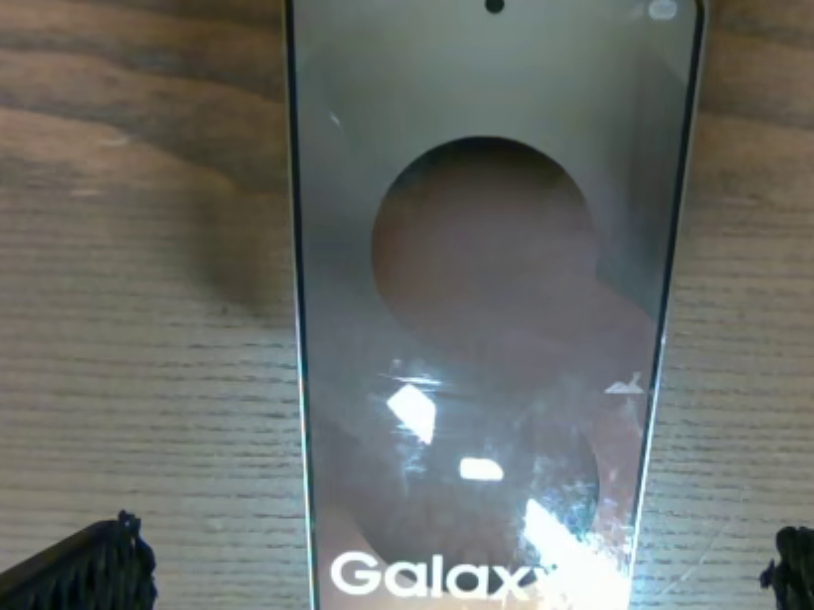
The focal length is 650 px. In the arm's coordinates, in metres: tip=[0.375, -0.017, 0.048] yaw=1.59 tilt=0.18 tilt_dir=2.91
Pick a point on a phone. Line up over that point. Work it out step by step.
Phone: at (489, 316)
Where the gripper would land: (459, 426)
Offset right in the image ≈ 0.006 m
Offset up in the image ≈ 0.025 m
Image right, in the arm's axes = (cos(yaw), sin(yaw)) = (cos(1.59), sin(1.59)) = (-0.019, 1.000)
Image up, in the arm's axes = (-sin(yaw), cos(yaw)) = (-1.000, -0.019)
Move = offset right * image right + offset up * image up = 0.006 * (-0.019, 1.000) + 0.025 * (-1.000, -0.019) = (-0.025, 0.006) m
New position = tip + move = (0.375, -0.017) + (-0.025, 0.006) = (0.350, -0.011) m
Distance to move = sqrt((-0.025)^2 + 0.006^2) = 0.026 m
Lined up before the move (within 0.02 m)? 0.026 >= 0.02, so no
